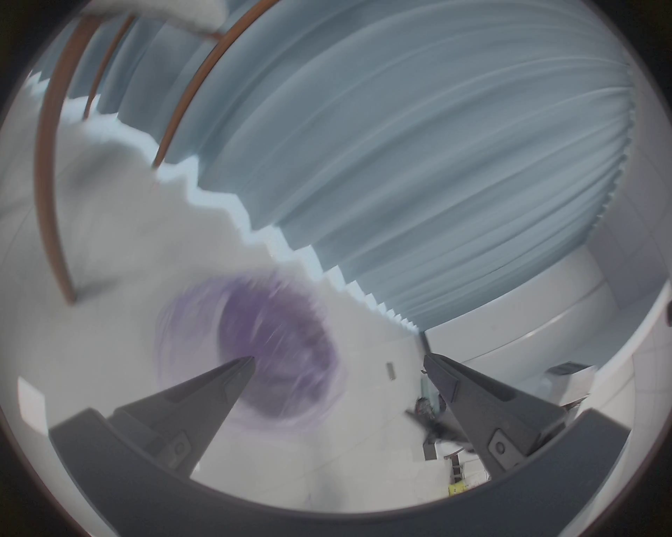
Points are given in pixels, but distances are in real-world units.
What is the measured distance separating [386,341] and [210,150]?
4.518 feet

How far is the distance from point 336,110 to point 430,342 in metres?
2.67

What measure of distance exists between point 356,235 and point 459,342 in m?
2.27

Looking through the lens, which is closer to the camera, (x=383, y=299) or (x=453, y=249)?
(x=453, y=249)

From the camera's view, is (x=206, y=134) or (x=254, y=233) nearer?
(x=206, y=134)

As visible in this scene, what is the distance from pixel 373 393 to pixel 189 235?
991mm

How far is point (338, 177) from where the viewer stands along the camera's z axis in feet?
1.83

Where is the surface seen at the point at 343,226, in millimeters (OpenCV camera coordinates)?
(29, -184, 754)

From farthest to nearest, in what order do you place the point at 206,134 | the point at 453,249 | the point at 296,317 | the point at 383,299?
the point at 383,299
the point at 453,249
the point at 206,134
the point at 296,317

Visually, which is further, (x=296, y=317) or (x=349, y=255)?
(x=349, y=255)

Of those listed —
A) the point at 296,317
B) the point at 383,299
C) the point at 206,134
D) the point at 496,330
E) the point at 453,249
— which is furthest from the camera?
the point at 496,330

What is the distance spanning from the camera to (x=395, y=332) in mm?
1464

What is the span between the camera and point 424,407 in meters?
1.10

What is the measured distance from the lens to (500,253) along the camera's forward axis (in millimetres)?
942

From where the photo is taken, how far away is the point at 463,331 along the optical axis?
2008 millimetres

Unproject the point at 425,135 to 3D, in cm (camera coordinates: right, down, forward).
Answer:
(26.1, -39.5, 42.4)

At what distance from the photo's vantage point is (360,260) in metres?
0.93

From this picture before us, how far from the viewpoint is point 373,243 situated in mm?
717

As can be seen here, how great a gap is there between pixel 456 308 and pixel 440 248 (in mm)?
1295

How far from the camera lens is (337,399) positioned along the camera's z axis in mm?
584

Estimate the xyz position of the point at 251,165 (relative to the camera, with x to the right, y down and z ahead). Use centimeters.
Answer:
(-25.7, -31.8, 47.3)

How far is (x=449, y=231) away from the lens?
73.6 cm

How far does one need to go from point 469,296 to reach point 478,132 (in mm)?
1591
